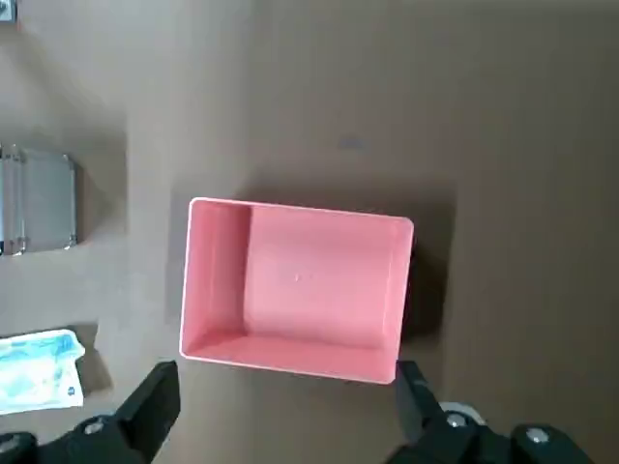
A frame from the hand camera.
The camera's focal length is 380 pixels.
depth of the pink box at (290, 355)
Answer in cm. Around 58.0 cm
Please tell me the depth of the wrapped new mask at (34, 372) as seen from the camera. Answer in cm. Around 66.1 cm
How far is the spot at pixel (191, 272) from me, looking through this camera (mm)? Around 553 mm
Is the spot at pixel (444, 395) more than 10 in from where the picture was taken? Yes
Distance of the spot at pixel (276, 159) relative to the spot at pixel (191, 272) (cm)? Around 22.7 cm
